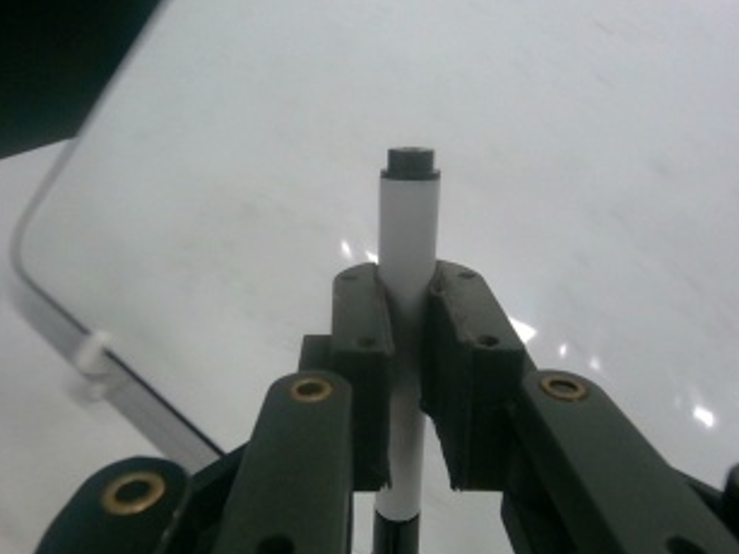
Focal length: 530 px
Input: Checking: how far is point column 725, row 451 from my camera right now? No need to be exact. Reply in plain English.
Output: From where the picture was taken, point column 725, row 451 is about 16 centimeters away.
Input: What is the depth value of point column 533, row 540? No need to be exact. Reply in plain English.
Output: The distance from the camera to point column 533, row 540 is 7 centimeters.
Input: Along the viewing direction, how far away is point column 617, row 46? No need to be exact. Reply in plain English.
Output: Judging by eye, point column 617, row 46 is 21 centimeters from the camera.
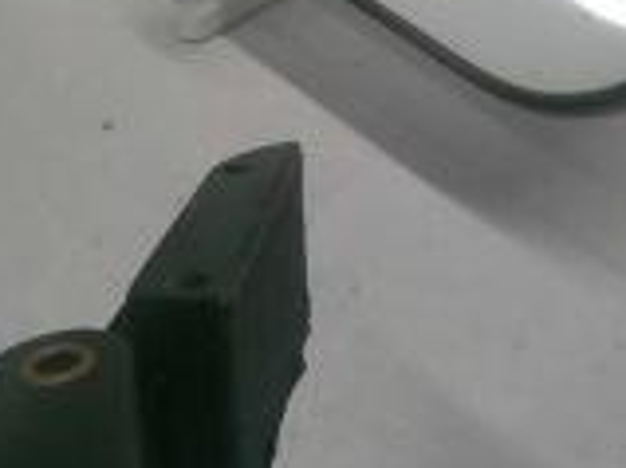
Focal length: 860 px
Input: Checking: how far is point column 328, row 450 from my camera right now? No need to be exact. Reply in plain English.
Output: From where the picture was taken, point column 328, row 450 is about 15 centimeters away.
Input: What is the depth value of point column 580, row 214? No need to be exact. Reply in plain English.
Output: The distance from the camera to point column 580, row 214 is 17 centimeters.
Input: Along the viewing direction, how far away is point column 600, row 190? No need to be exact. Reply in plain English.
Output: Judging by eye, point column 600, row 190 is 18 centimeters from the camera.
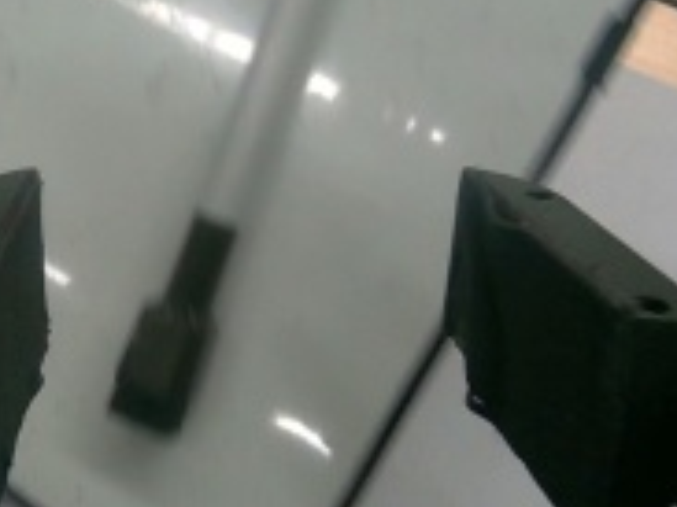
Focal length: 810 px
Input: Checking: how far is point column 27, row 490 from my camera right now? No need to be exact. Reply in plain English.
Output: From where the picture was taken, point column 27, row 490 is about 17 centimeters away.
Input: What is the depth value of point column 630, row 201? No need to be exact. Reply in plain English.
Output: The distance from the camera to point column 630, row 201 is 32 centimeters.
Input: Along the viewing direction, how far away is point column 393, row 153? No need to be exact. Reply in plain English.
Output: Judging by eye, point column 393, row 153 is 17 centimeters from the camera.
